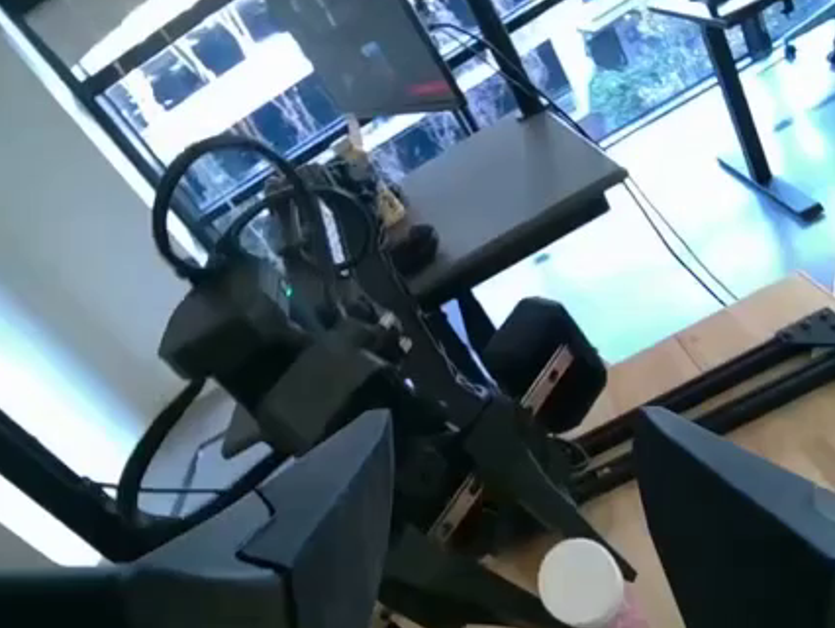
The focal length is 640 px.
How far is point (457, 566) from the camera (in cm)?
23.6
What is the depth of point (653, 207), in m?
2.896
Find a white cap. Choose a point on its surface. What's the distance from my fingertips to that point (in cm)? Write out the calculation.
Where the fingertips would meet: at (524, 433), depth ≈ 10.9 cm
White cap: at (579, 575), depth ≈ 19.9 cm
Forward = object depth - fingertip depth = 19.9 - 10.9 = 9.0 cm
Right of the fingertips ≈ 2.6 cm
Down from the fingertips ≈ 6.0 cm
Straight-line distance = √(forward² + right² + down²) = √(9.0² + 2.6² + 6.0²) = 11.1 cm
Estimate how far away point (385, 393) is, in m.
0.250
